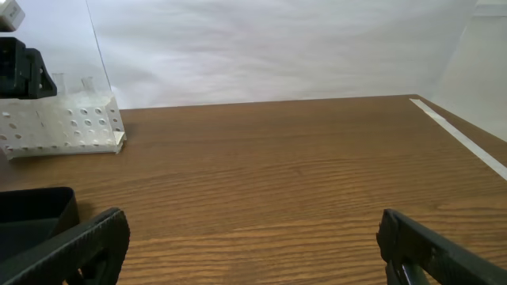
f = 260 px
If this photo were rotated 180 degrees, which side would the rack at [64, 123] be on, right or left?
right
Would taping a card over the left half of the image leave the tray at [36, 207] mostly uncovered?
no
